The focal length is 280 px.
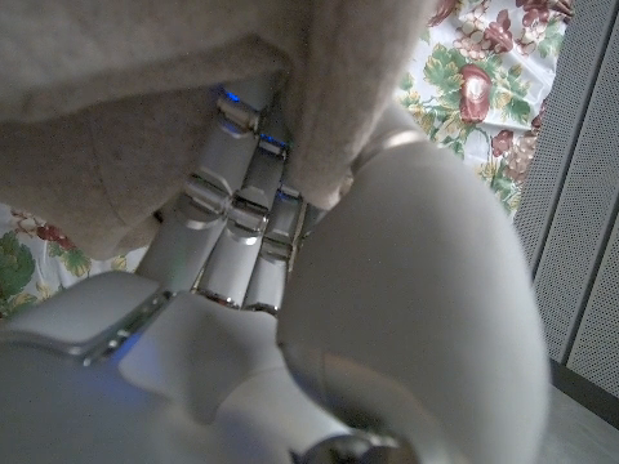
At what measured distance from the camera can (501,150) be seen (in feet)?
1.689

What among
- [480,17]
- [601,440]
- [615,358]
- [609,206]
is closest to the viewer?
[480,17]

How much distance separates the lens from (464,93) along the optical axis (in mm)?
478

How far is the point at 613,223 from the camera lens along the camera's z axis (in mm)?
981

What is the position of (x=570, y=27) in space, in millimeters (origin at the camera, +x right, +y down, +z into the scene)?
(1095, -791, 1243)

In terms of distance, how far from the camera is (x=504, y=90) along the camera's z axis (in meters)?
0.492

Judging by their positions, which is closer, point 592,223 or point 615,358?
point 615,358

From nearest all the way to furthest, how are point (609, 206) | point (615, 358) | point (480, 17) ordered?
point (480, 17) → point (615, 358) → point (609, 206)

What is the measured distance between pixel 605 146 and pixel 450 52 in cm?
99.8

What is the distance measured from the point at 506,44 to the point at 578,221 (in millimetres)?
928

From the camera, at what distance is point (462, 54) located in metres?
0.488

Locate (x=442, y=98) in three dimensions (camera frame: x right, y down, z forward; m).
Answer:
(0.215, -0.199, 0.472)

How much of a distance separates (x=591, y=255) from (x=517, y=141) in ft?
2.733

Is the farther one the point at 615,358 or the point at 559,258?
the point at 559,258

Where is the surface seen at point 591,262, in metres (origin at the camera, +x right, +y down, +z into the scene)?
(0.984, 0.100, 1.018)

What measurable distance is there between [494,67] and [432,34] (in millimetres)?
119

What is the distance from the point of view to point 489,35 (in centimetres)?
48.9

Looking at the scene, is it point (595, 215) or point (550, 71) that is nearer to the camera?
point (550, 71)

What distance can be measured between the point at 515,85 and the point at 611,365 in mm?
952

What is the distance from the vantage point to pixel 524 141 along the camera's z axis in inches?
20.39

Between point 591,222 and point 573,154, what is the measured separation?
10.75 inches

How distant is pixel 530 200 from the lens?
127.8 cm

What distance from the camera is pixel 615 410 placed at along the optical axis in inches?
34.23
